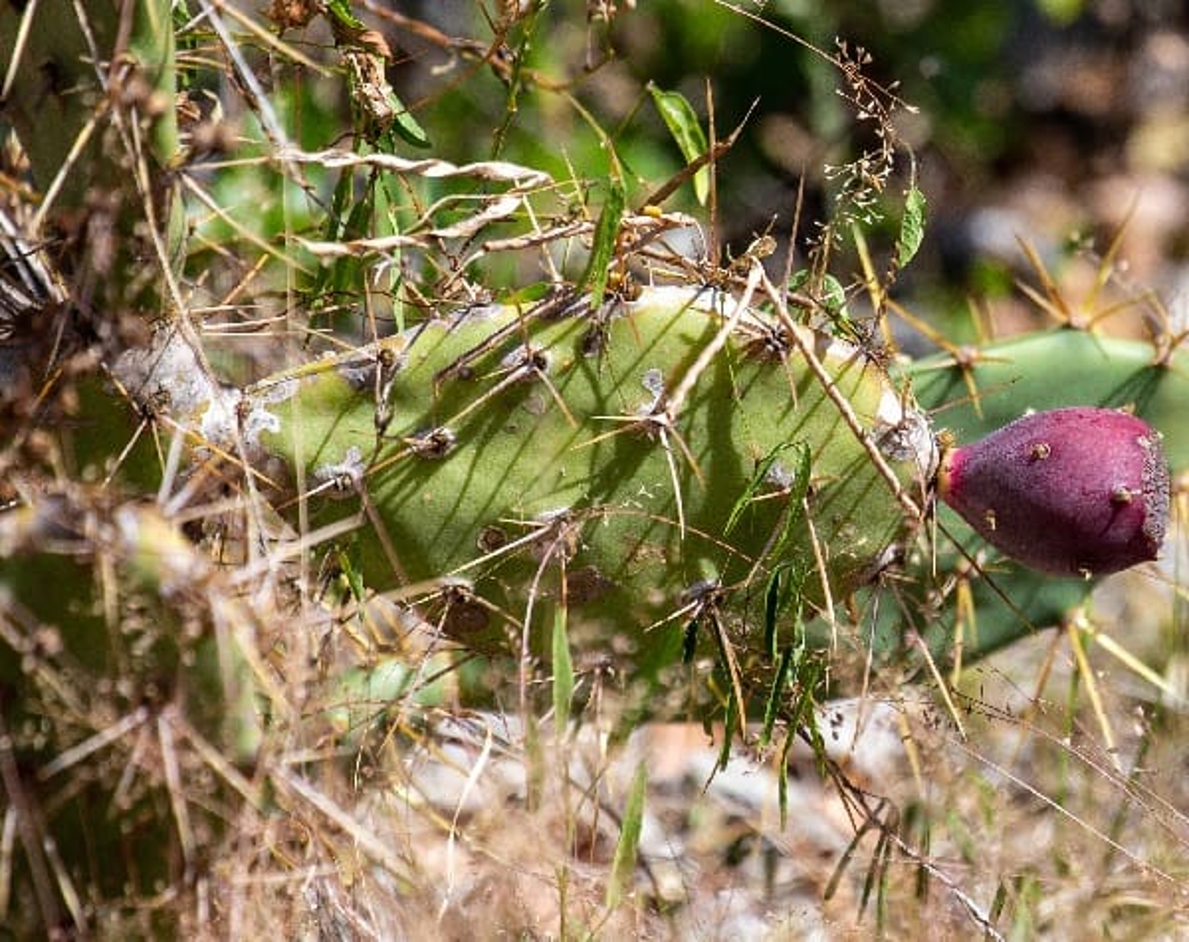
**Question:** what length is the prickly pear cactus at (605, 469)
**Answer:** 15.7 cm

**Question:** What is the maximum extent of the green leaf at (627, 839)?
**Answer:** 3.4 cm

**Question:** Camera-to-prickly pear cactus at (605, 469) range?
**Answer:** 59.9 cm

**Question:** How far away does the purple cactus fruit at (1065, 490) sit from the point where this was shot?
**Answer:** 58.9 cm

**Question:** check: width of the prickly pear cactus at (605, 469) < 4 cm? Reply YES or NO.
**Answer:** NO

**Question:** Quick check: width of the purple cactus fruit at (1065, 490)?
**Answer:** 3.9 cm

